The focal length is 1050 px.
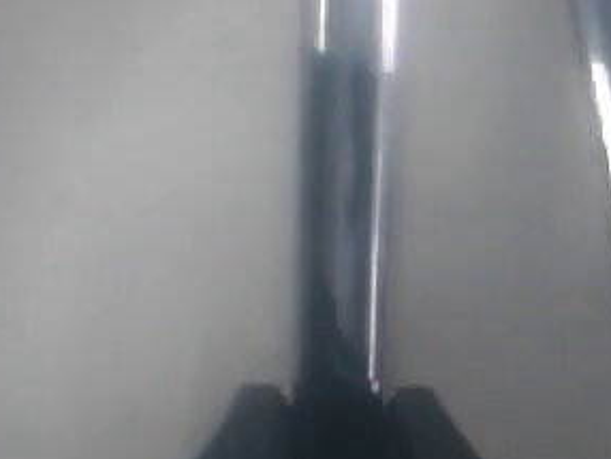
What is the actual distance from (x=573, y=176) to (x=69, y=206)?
7.0 centimetres

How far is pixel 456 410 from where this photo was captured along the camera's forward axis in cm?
14.5

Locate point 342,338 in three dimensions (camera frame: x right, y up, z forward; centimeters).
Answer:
(0.5, -1.4, 13.8)

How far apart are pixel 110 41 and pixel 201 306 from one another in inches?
1.54

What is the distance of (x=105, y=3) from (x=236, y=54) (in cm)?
1.9

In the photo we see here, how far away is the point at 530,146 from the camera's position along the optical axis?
0.480ft

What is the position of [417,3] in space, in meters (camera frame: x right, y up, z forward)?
(0.015, 0.031, 0.144)

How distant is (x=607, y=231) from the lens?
0.478 ft

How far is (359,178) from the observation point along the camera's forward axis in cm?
14.0

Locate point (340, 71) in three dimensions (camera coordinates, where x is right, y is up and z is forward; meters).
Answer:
(0.005, 0.021, 0.142)

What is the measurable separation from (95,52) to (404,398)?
69 mm

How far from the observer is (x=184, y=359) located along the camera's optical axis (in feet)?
0.481

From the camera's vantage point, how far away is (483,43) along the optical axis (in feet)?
0.479

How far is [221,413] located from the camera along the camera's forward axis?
0.480 ft

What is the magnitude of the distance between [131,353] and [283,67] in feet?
0.147

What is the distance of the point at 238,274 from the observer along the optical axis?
0.146 m

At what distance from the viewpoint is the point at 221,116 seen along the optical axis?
0.147 metres
